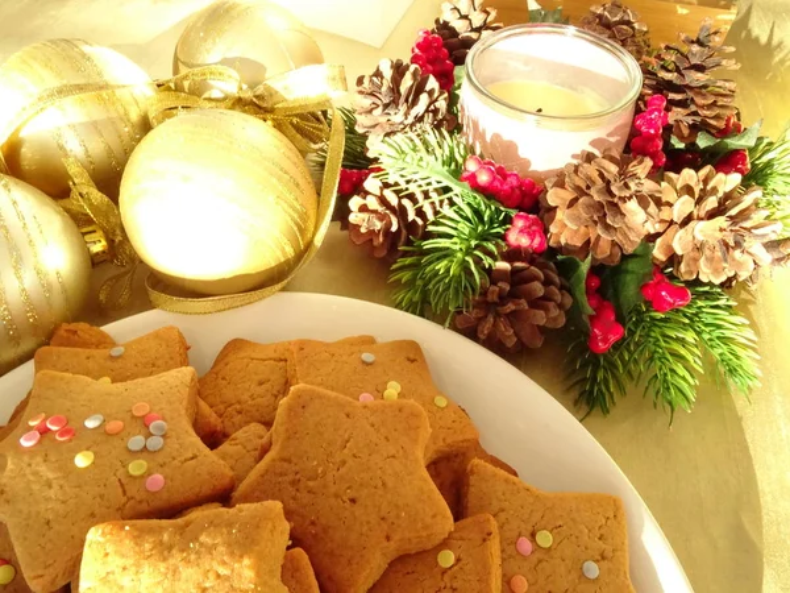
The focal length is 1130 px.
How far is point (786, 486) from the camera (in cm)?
35.8
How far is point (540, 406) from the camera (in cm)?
34.0
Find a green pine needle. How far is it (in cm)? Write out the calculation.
Pixel: (450, 257)
Edges: (408, 311), (495, 203)
Size in the image = √((495 − 408)² + (311 − 203)²) = 139 px
True size ≈ 4.4 cm
Depth = focal length × true size ÷ size in the image = 1130 × 4.4 ÷ 139 = 35.8 cm
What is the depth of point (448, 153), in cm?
36.8
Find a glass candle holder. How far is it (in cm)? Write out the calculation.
Pixel: (547, 96)
Edges: (461, 108), (641, 83)
Size in the image = √((641 − 461)² + (108 − 83)²) = 182 px
True size ≈ 6.0 cm
Depth = focal length × true size ÷ size in the image = 1130 × 6.0 ÷ 182 = 37.3 cm
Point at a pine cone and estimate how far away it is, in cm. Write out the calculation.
Pixel: (712, 227)
Edges: (662, 185), (759, 266)
Size in the image = √((759 − 662)² + (266 − 185)²) = 126 px
True size ≈ 3.8 cm
Depth = focal length × true size ÷ size in the image = 1130 × 3.8 ÷ 126 = 34.1 cm
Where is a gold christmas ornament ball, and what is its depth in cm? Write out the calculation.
Pixel: (219, 202)
Edges: (124, 173), (311, 231)
Size in the image = √((311 − 124)² + (231 − 173)²) = 196 px
True size ≈ 6.0 cm
Depth = focal length × true size ÷ size in the image = 1130 × 6.0 ÷ 196 = 34.6 cm
